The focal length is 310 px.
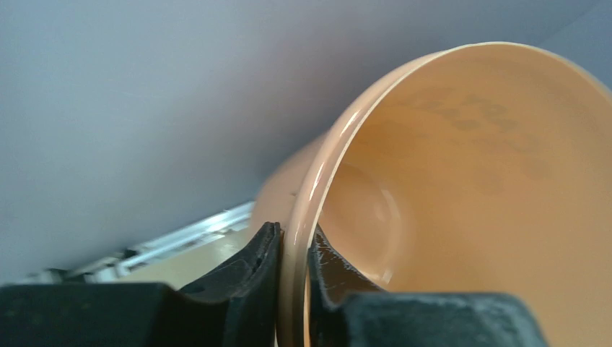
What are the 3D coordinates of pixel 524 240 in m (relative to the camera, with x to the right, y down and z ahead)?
(0.155, 0.046, 0.222)

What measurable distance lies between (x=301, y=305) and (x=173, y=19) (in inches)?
5.72

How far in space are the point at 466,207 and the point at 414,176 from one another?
0.150 ft

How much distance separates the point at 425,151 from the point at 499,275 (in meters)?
0.106

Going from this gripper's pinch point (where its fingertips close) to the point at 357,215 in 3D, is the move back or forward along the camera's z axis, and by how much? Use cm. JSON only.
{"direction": "forward", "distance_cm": 10.5}

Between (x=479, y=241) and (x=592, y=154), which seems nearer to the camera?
(x=592, y=154)

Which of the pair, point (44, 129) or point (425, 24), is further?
point (425, 24)

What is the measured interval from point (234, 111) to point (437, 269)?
20.4cm

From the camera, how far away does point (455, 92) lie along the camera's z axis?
0.594 feet

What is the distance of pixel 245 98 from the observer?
241 mm

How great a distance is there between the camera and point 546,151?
20.4 centimetres

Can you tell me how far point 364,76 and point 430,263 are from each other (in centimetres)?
17.4

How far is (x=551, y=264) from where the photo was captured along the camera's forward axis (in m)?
0.213

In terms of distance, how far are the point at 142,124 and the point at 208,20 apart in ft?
0.312

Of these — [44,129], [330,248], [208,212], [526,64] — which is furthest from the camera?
[208,212]

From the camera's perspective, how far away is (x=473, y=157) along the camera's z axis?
0.225 meters

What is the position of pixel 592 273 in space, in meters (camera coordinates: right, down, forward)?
(0.184, 0.063, 0.200)

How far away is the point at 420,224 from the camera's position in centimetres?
25.4

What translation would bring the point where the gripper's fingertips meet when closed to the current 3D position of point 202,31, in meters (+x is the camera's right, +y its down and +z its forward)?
(-0.051, -0.102, 0.018)

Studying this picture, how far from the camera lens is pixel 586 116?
0.590 feet

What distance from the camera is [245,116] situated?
26.3 cm

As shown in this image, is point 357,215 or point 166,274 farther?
point 166,274

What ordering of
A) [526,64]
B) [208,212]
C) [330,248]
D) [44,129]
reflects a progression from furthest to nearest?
[208,212]
[44,129]
[526,64]
[330,248]

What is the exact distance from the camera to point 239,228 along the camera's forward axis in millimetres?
522

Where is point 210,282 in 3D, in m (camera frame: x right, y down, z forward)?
(-0.025, 0.026, 0.077)

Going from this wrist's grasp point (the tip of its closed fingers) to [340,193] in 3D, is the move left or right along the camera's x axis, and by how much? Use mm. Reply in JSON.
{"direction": "right", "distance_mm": 31}

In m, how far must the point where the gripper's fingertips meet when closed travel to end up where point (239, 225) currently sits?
0.397
